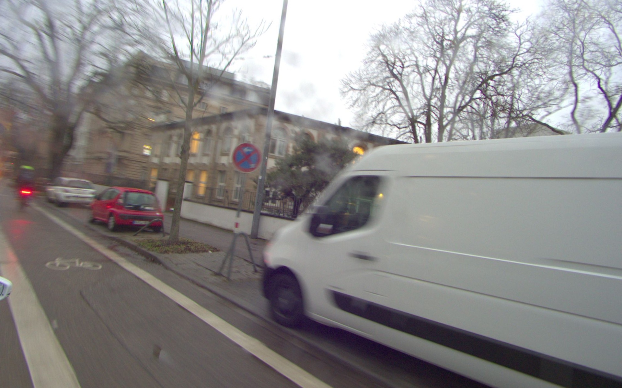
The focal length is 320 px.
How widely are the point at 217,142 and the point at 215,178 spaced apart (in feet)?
9.70

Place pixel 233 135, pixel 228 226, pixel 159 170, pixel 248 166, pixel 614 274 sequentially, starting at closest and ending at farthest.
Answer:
pixel 614 274 → pixel 248 166 → pixel 228 226 → pixel 233 135 → pixel 159 170

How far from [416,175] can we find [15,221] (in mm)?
11640

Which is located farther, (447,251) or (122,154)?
(122,154)

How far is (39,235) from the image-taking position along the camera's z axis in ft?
26.4

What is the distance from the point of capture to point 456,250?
2952 millimetres

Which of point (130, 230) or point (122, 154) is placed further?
point (122, 154)

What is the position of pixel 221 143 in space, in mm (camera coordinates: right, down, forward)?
(-7573, -4801, 26716)

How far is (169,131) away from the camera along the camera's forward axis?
111ft

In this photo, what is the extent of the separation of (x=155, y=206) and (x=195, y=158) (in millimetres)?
19421

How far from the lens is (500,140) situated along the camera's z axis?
9.68ft

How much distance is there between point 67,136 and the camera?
2136 centimetres

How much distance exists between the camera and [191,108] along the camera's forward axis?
8763 mm

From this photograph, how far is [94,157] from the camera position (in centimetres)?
5242

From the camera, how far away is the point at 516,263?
103 inches

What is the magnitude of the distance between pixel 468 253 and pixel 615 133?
4.59 feet

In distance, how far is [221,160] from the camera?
1044 inches

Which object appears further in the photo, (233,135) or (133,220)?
(233,135)

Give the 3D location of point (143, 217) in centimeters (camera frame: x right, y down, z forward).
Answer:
(-574, 49, 1090)

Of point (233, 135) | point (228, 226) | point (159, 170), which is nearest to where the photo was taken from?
point (228, 226)

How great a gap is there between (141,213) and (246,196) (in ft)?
41.6

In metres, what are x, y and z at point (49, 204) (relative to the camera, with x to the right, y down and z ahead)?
(-14.13, 0.07, 17.15)

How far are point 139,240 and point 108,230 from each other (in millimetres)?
2747
